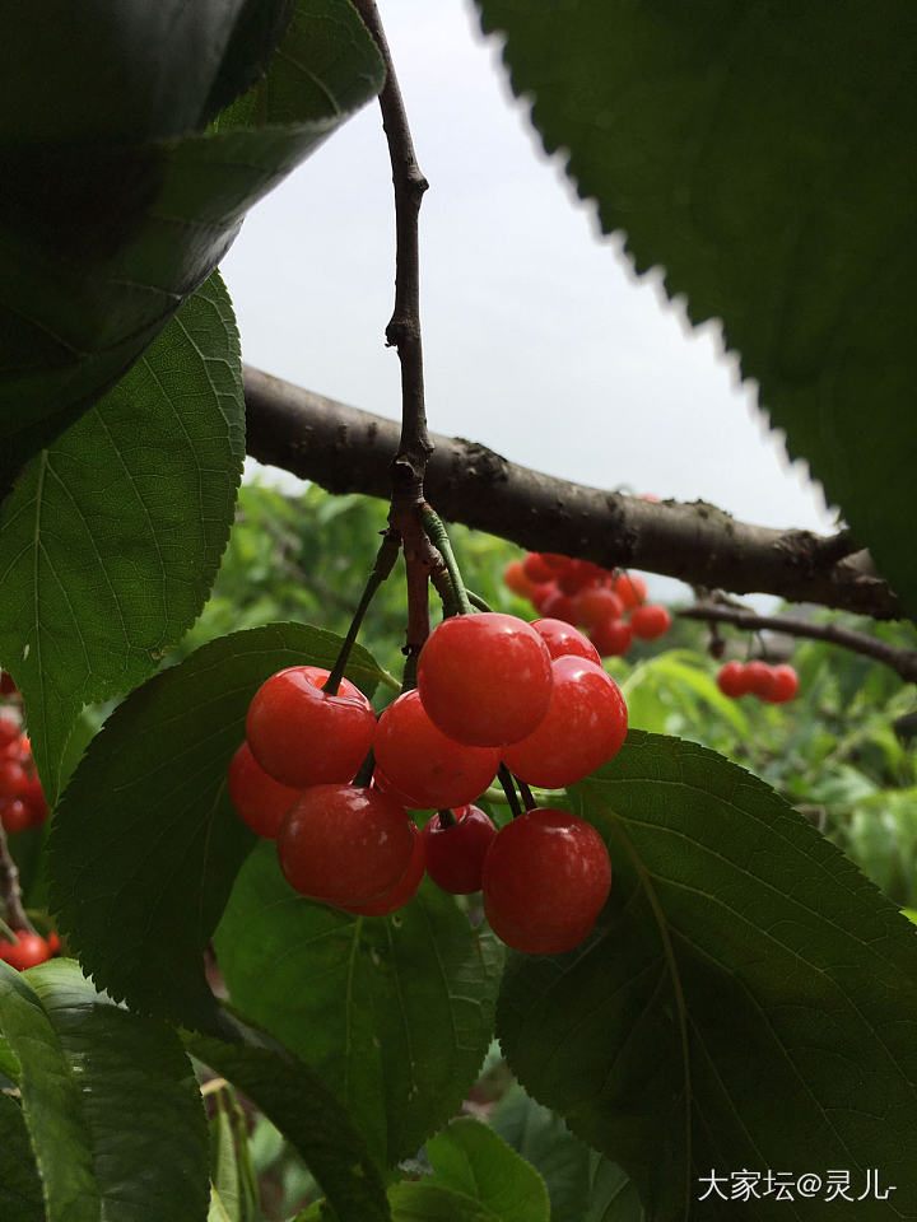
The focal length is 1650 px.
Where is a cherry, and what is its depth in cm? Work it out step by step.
Location: (545, 881)
Edge pixels: (529, 954), (562, 811)
Apparent size = √((562 - 529)² + (954 - 811)²) = 147 px
True size ≈ 2.1 cm
Depth = focal length × true size / apparent size = 1650 × 2.1 / 147 = 23.6 cm
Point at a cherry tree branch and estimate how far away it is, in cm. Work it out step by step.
Location: (559, 509)
Edge pixels: (248, 418), (901, 606)
Apparent size = √((901 - 248)² + (606 - 418)²) = 680 px
True size ≈ 14.2 cm
Depth = focal length × true size / apparent size = 1650 × 14.2 / 680 = 34.5 cm
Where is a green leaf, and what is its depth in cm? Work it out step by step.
Location: (167, 819)
Edge pixels: (102, 987), (247, 632)
Apparent size = √((247 - 102)² + (987 - 632)²) = 383 px
True size ≈ 5.9 cm
Depth = focal length × true size / apparent size = 1650 × 5.9 / 383 = 25.4 cm
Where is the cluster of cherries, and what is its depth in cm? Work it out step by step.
Location: (442, 773)
Edge pixels: (232, 788), (622, 742)
Apparent size = √((622 - 232)² + (788 - 742)²) = 393 px
True size ≈ 5.4 cm
Depth = focal length × true size / apparent size = 1650 × 5.4 / 393 = 22.7 cm
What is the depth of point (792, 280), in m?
0.150
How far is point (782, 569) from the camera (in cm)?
39.2
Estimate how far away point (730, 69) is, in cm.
15.1
